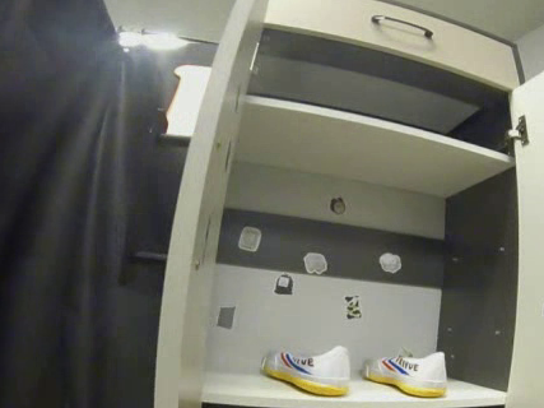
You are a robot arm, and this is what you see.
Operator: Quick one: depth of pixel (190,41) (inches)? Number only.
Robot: 52.5
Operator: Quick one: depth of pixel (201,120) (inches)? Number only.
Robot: 10.3
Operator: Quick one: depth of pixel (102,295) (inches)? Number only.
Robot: 40.2
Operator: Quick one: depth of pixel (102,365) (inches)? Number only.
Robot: 37.7
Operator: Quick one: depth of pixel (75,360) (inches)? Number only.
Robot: 36.3
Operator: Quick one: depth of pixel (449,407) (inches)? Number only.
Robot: 18.4
